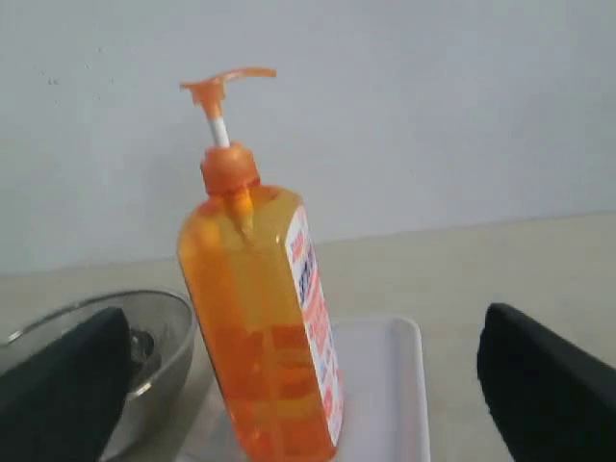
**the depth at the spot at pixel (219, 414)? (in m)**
0.434 meters.

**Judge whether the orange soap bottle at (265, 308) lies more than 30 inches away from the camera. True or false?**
False.

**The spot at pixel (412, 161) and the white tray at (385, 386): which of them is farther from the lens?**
The spot at pixel (412, 161).

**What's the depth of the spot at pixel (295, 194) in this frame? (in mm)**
333 millimeters.

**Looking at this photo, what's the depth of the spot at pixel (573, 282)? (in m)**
0.517 meters.

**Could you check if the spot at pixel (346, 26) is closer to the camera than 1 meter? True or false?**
True.

